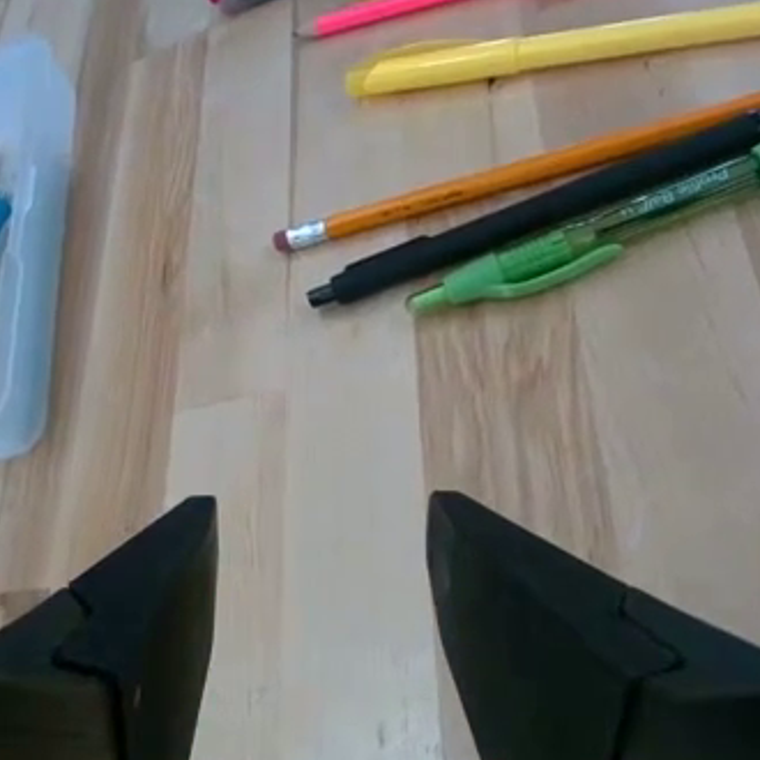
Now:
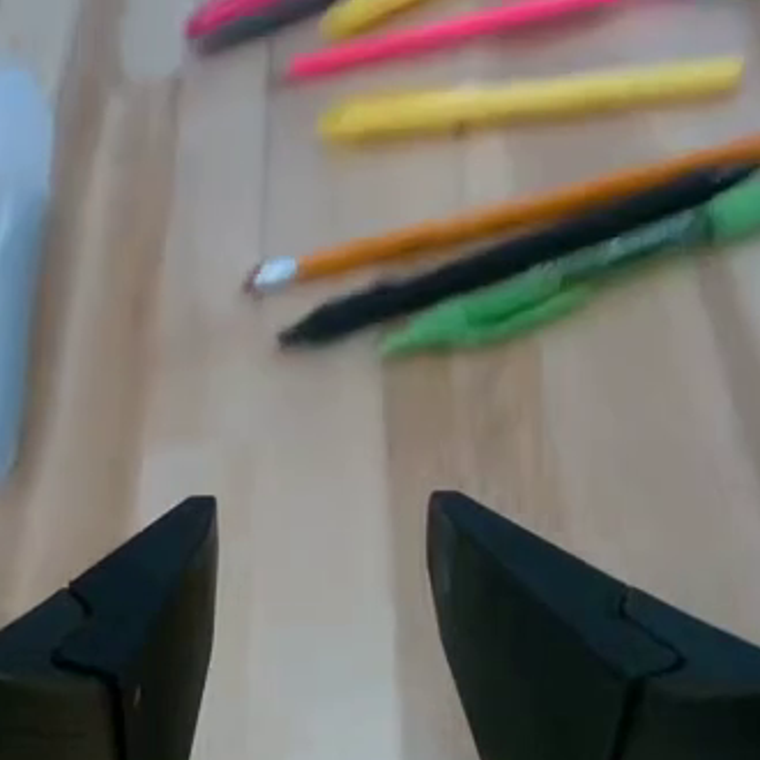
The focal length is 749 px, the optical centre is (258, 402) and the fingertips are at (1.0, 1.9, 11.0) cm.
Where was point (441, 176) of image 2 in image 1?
[473, 130]
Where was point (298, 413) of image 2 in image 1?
[329, 371]
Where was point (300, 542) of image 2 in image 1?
[333, 502]
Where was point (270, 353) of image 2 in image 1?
[301, 312]
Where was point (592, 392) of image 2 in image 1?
[631, 347]
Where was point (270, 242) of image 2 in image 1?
[300, 199]
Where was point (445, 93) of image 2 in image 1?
[477, 44]
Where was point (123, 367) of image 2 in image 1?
[151, 330]
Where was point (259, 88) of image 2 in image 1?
[284, 48]
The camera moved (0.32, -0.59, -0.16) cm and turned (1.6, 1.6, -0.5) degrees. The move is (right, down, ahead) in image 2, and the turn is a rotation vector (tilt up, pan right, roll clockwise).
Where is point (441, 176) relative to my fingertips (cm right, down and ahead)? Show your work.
Match in image 1: (473, 130)
Lens distortion: small
With the camera's turn undone = (473, 130) rotated by (-1.6, -1.6, 0.5) degrees = (451, 157)
Shift in y = 157 − 176 = -19 px
Pixels from centre = 157 − 402 = -245 px
Depth = (focal length × move down − pixels from centre × move ahead) / shift = (749 × (-0.59) − (-245) × (-0.16)) / (-19) = (-441.91 − 39.2) / (-19) = -481.11 / (-19) = 25.3 cm
Right of the camera = (x − centre x) × depth / focal length = (441 − 258) × 25.3 / 749 = 6.2 cm
Down from the camera = (y − centre y) × depth / focal length = (176 − 402) × 25.3 / 749 = -7.6 cm
Offset = (right, down, depth) − fingertips = (6.2, -7.6, 25.3) − (1.0, 1.9, 11.0) = (5.2, -9.5, 14.3) cm
Between the fingers? no
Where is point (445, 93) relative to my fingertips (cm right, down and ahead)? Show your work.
Match in image 1: (477, 44)
Lens distortion: small
With the camera's turn undone = (477, 44) rotated by (-1.6, -1.6, 0.5) degrees = (455, 74)
Shift in y = 74 − 93 = -19 px
Pixels from centre = 74 − 402 = -328 px
Depth = (focal length × move down − pixels from centre × move ahead) / shift = (749 × (-0.59) − (-328) × (-0.16)) / (-19) = (-441.91 − 52.48) / (-19) = -494.39 / (-19) = 26.0 cm
Right of the camera = (x − centre x) × depth / focal length = (445 − 258) × 26.0 / 749 = 6.5 cm
Down from the camera = (y − centre y) × depth / focal length = (93 − 402) × 26.0 / 749 = -10.7 cm
Offset = (right, down, depth) − fingertips = (6.5, -10.7, 26.0) − (1.0, 1.9, 11.0) = (5.5, -12.6, 15.0) cm
Between the fingers? no
